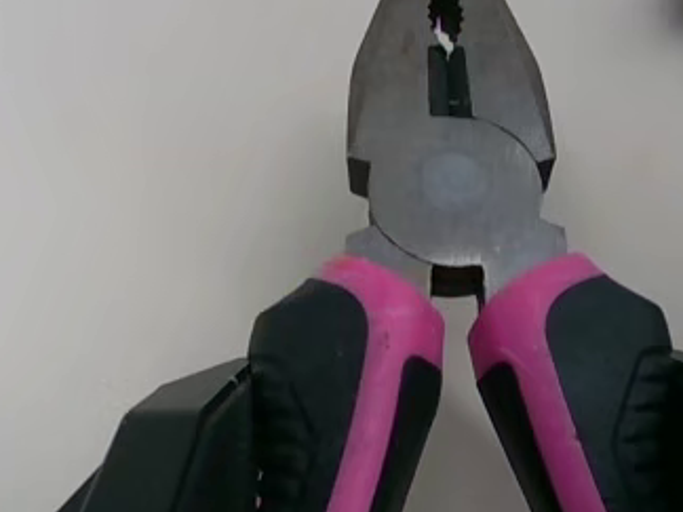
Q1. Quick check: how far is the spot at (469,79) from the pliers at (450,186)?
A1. ~2.0 cm

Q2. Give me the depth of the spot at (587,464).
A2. ~7.5 cm

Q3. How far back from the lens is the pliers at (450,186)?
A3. ~10.8 cm

